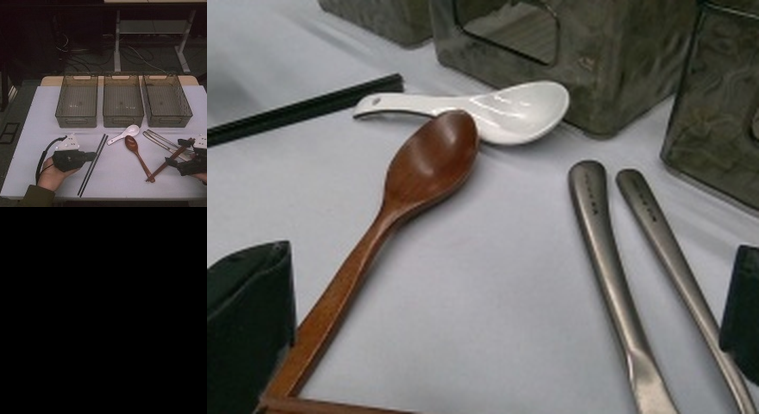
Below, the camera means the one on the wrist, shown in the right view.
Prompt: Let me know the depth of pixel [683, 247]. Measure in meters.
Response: Depth: 0.191 meters.

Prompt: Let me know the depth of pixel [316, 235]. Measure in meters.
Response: Depth: 0.214 meters.

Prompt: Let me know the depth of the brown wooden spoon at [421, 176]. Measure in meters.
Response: Depth: 0.217 meters.

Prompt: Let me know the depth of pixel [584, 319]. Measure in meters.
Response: Depth: 0.170 meters.

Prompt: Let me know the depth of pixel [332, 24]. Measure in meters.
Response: Depth: 0.399 meters.

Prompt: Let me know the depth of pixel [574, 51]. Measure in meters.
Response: Depth: 0.227 meters.

